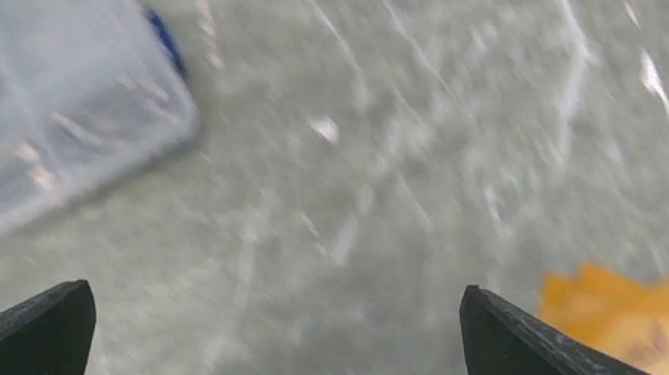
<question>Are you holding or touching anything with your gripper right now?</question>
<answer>No, my gripper's fingers are open with nothing between them.</answer>
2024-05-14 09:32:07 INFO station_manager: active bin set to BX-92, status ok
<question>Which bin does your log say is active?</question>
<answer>The log says the active bin is BX-92.</answer>
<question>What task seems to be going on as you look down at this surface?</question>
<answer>Unclear, perhaps picking up or sorting items</answer>
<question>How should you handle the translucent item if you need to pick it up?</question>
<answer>Grip it gently by an edge, since it may be thin plastic that could crack or slip.</answer>
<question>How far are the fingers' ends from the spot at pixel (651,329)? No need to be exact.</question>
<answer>25 centimeters</answer>
